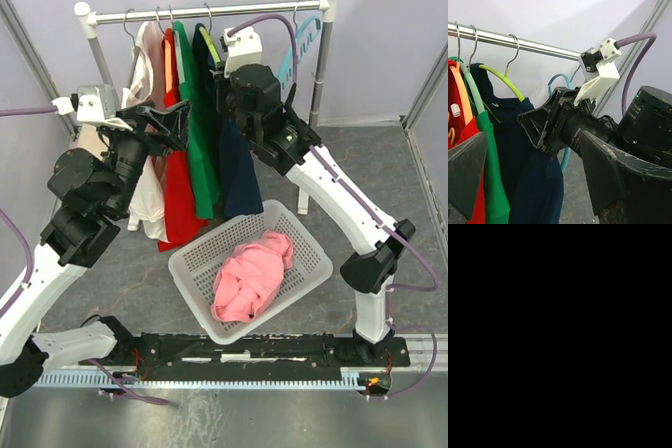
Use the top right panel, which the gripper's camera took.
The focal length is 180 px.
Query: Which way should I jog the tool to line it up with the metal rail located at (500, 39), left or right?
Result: Left.
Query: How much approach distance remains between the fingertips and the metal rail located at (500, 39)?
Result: 21.0 cm.
